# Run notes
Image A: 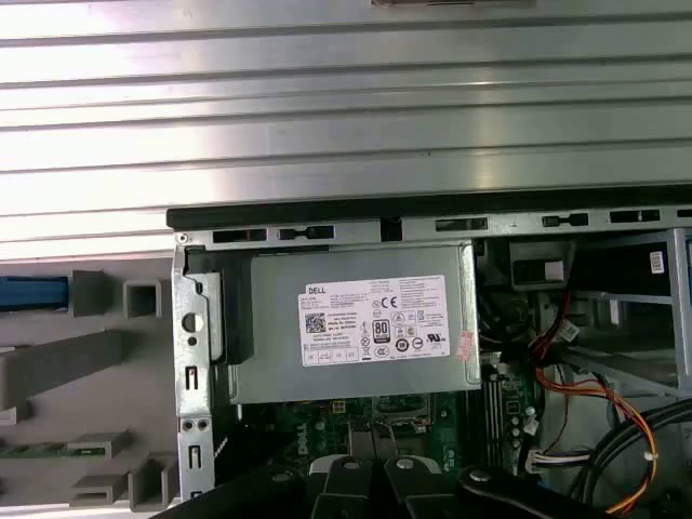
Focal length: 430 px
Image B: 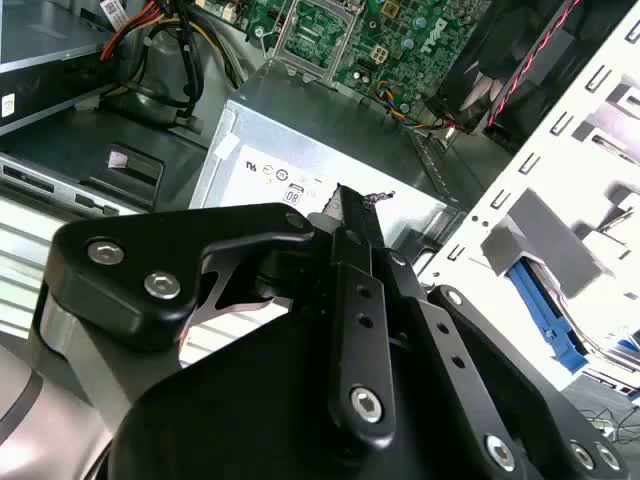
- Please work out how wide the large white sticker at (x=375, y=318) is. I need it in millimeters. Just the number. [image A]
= 42
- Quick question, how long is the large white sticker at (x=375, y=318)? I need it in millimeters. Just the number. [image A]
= 78
